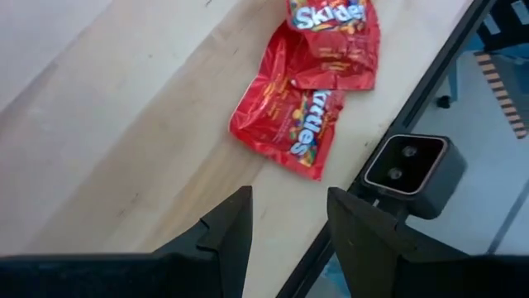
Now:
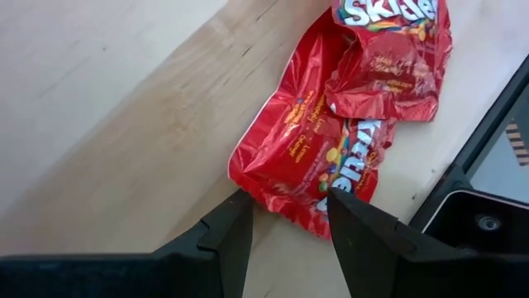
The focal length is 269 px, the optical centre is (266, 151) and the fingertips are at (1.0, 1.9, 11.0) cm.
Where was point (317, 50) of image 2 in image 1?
[281, 46]
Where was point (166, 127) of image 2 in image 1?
[189, 102]
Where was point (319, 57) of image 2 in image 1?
[283, 51]
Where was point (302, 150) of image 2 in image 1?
[276, 112]
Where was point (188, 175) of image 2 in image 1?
[205, 131]
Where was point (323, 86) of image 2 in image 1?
[287, 70]
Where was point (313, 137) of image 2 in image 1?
[282, 103]
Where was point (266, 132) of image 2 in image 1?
[252, 102]
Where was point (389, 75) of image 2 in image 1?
[332, 59]
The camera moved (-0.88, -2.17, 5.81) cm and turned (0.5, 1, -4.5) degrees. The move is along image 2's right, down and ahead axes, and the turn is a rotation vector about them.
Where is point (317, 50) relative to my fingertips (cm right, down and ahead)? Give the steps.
Same point in image 1: (281, 46)
Lens distortion: small
Without the rotation = (281, 46) rotated by (-0.5, -1, 4.5) degrees = (284, 50)
Disparity in x = 284 - 317 = -33 px
Pixels from centre = 284 - 266 = 18 px
Depth = (focal length · move right - pixels from centre · move ahead) / disparity = (269 · (-0.88) - 18 · 5.81) / (-33) = (-236.72 - 104.58) / (-33) = -341.3 / (-33) = 10.3 cm
Right of the camera = (x - centre x) · depth / focal length = (317 - 266) · 10.3 / 269 = 2.0 cm
Down from the camera = (y - centre y) · depth / focal length = (50 - 151) · 10.3 / 269 = -3.9 cm
From the fingertips = (right, down, depth) - fingertips = (2.0, -3.9, 10.3) - (1.0, 1.9, 11.0) = (1.0, -5.8, -0.7) cm
Between the fingers? no
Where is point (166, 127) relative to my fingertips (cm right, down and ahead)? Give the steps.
Same point in image 1: (189, 102)
Lens distortion: small
Without the rotation = (189, 102) rotated by (-0.5, -1, 4.5) degrees = (188, 98)
Disparity in y = 98 - 127 = -29 px
Pixels from centre = 98 - 151 = -53 px
Depth = (focal length · move down - pixels from centre · move ahead) / disparity = (269 · (-2.17) - (-53) · 5.81) / (-29) = (-583.73 - (-307.93)) / (-29) = -275.8 / (-29) = 9.5 cm
Right of the camera = (x - centre x) · depth / focal length = (166 - 266) · 9.5 / 269 = -3.5 cm
Down from the camera = (y - centre y) · depth / focal length = (127 - 151) · 9.5 / 269 = -0.8 cm
From the fingertips = (right, down, depth) - fingertips = (-3.5, -0.8, 9.5) - (1.0, 1.9, 11.0) = (-4.5, -2.7, -1.5) cm
Between the fingers? no
